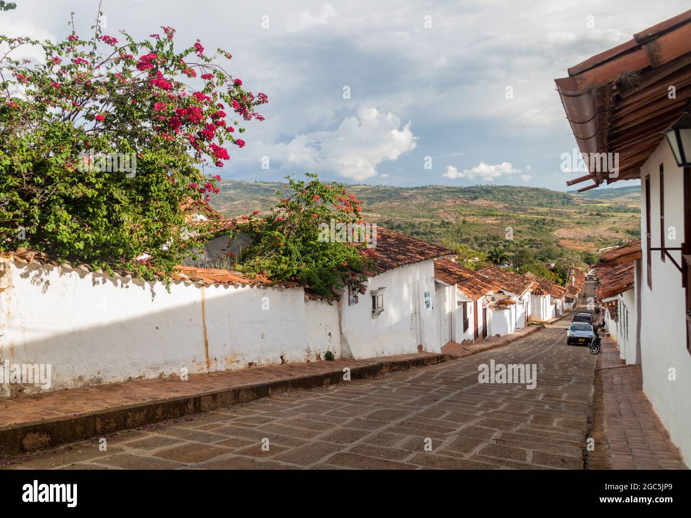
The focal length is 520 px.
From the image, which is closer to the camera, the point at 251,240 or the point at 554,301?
the point at 251,240

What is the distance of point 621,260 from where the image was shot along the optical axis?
10.3 m

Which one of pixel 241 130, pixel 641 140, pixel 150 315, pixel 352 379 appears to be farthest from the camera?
pixel 352 379

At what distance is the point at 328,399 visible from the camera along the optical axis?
8110 millimetres

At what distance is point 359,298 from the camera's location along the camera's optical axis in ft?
45.6

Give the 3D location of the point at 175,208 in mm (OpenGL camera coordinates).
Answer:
(-2526, 747, -7767)

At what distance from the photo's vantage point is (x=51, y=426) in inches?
197

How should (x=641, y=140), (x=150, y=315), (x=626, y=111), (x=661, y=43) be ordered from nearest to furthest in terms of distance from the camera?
(x=661, y=43), (x=626, y=111), (x=641, y=140), (x=150, y=315)

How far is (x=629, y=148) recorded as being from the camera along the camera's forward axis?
610 cm

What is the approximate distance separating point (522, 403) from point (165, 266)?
20.0 ft

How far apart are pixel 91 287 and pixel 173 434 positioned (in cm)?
241

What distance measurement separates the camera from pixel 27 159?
20.5 ft

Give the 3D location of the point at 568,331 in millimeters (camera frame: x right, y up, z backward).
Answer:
(12774, -4149, -29812)

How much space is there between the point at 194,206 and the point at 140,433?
4388 millimetres

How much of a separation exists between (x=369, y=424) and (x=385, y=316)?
9.69 meters

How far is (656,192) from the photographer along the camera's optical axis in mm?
7378

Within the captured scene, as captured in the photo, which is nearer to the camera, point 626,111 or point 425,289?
point 626,111

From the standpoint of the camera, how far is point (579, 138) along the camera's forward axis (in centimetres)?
444

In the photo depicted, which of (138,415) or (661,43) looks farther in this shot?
(138,415)

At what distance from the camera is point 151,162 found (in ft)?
23.8

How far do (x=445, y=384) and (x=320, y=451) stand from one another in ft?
19.8

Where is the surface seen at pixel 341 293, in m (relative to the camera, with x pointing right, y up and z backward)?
(-0.09, -0.85, -12.91)

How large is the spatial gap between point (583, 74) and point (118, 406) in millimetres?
5525
